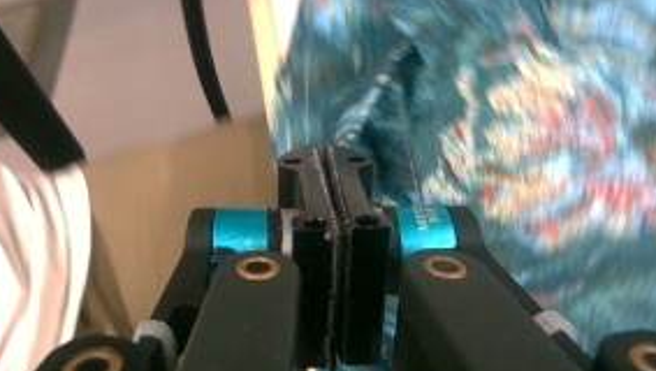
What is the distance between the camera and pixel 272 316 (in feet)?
0.20

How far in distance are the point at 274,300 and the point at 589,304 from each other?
0.394 feet

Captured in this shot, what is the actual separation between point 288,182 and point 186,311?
0.04 meters

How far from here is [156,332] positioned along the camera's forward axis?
65 mm

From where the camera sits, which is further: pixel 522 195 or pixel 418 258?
pixel 522 195

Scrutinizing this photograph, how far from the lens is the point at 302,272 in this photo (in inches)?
3.32

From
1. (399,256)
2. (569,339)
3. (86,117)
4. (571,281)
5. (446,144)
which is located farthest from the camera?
(86,117)

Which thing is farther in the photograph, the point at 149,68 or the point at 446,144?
the point at 149,68

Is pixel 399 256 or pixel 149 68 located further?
pixel 149 68

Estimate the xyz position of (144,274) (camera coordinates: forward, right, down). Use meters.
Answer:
(0.333, -0.126, 0.061)

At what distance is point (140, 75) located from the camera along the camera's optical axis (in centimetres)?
113.9

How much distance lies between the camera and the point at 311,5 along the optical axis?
24.2 cm

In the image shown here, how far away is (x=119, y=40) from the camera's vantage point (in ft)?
4.00

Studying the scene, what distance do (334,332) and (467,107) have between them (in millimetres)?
133

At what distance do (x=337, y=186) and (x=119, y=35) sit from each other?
1.31 metres

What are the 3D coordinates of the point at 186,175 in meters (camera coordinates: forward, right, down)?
(0.373, -0.107, -0.008)

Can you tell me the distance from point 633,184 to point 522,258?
0.147ft

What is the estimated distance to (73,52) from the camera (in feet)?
4.04

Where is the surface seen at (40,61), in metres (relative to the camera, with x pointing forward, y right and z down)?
(1.234, -0.747, -0.324)

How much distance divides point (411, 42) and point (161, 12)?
3.929 ft

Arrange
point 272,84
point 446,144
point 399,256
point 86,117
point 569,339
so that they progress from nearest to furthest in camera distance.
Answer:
point 569,339, point 399,256, point 446,144, point 272,84, point 86,117

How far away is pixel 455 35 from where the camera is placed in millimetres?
219

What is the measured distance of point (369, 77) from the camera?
8.23 inches
